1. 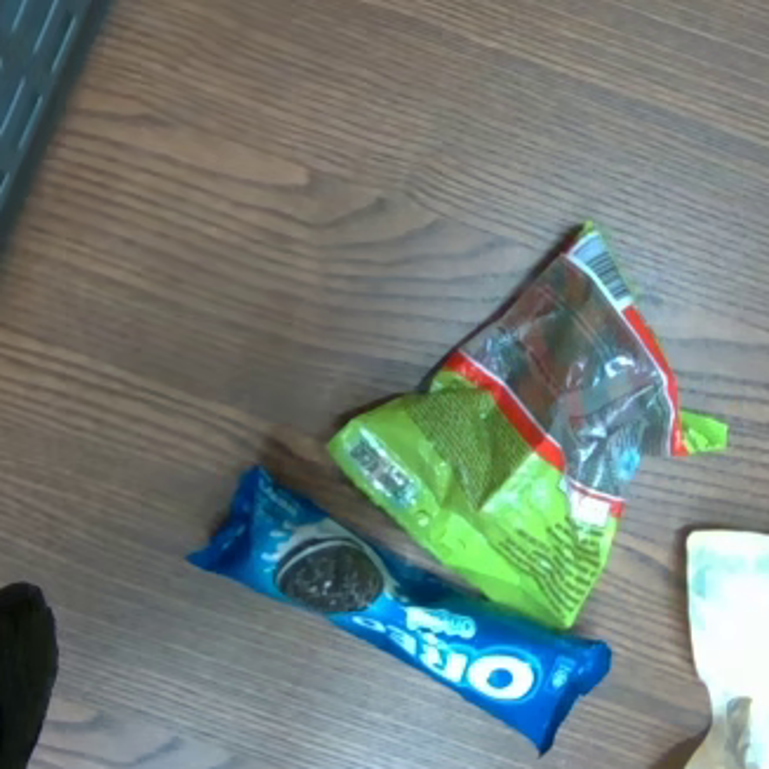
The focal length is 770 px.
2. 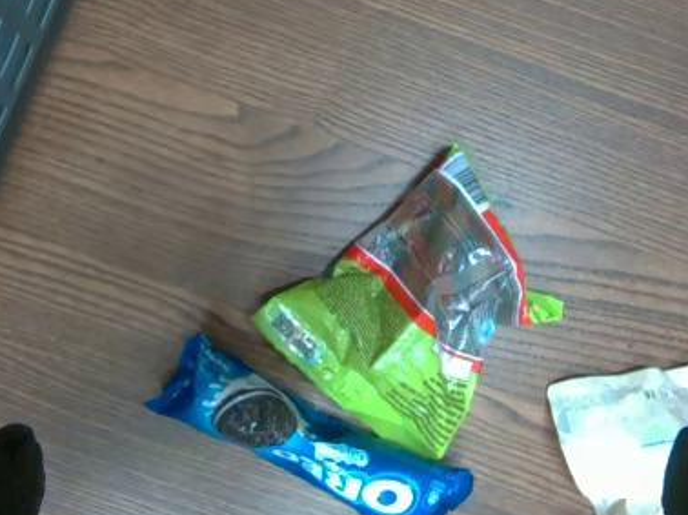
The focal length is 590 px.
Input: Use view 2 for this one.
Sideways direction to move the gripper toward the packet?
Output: Right.
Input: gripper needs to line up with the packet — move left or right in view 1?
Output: Right.
